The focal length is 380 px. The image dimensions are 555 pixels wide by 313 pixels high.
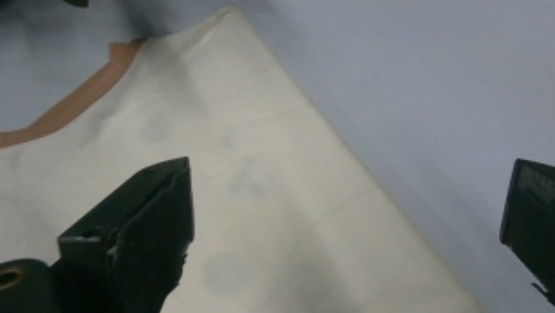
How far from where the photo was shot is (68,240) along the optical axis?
0.06 m

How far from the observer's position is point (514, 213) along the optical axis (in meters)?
0.09

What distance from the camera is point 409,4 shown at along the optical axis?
12.00 inches

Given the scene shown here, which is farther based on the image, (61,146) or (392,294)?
(61,146)

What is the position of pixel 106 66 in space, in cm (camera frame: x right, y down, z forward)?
(-12.9, -6.8, 29.9)

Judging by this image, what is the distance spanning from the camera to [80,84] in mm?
293

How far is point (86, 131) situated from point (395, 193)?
204 millimetres

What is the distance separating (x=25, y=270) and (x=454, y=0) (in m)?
0.34

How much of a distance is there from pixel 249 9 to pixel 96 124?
15.5 cm

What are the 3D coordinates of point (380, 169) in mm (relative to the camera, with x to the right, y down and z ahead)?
(60, 8, 216)

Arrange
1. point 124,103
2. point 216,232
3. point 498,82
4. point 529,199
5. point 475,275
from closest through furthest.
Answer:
point 529,199, point 475,275, point 216,232, point 498,82, point 124,103

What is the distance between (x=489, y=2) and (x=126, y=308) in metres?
0.34

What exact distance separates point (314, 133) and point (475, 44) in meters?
0.14

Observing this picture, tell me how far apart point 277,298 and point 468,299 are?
9.0cm

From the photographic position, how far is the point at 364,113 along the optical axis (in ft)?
0.79

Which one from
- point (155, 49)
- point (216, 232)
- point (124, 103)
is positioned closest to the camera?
point (216, 232)

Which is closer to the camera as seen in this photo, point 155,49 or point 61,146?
point 61,146

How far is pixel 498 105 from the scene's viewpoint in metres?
0.23

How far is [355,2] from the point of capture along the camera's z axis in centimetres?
31.4

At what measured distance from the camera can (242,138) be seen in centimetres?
24.2

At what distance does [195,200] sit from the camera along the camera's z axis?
0.719 feet

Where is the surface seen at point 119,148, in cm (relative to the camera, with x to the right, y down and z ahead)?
(-10.0, -0.5, 24.9)

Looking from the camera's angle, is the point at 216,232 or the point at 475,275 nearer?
the point at 475,275
